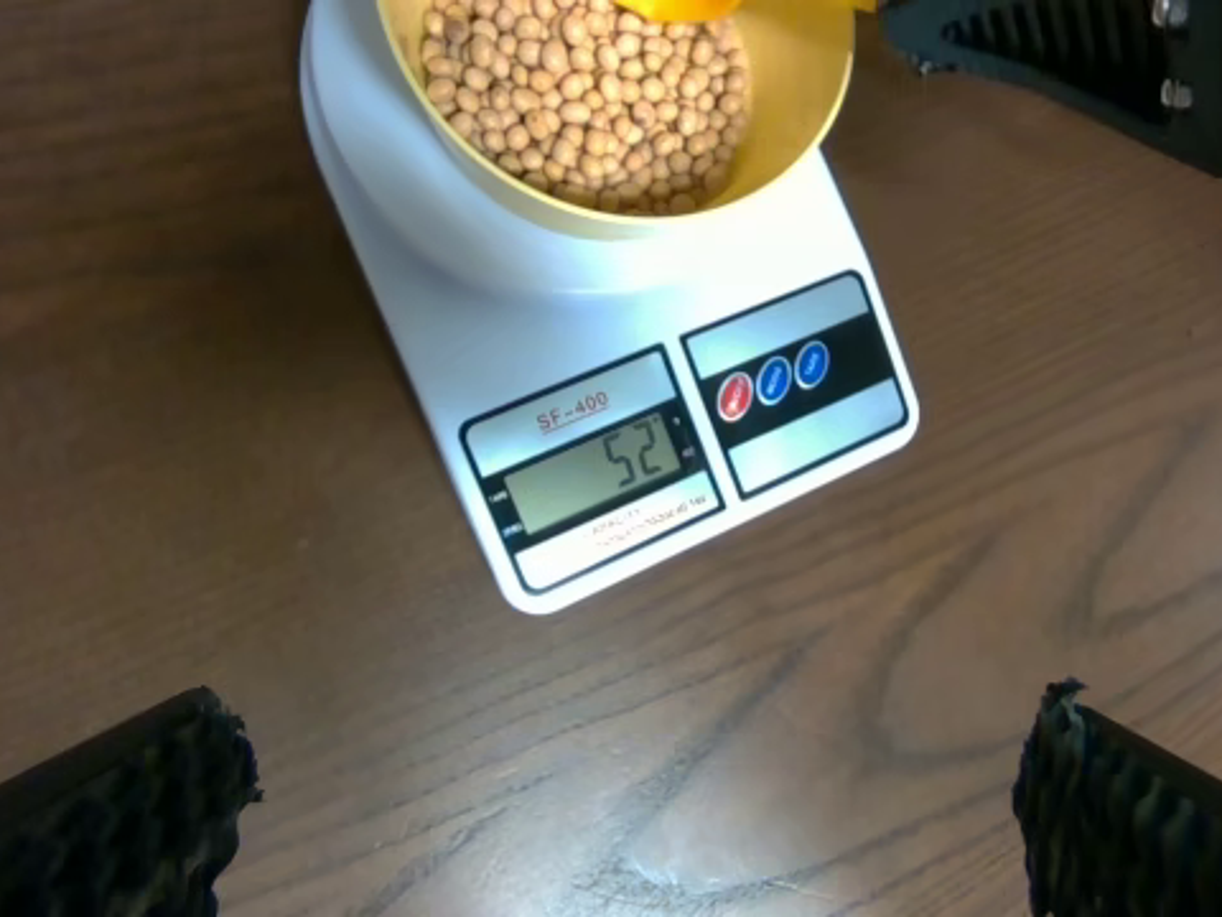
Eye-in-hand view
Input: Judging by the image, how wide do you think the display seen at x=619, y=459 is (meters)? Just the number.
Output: 0.019
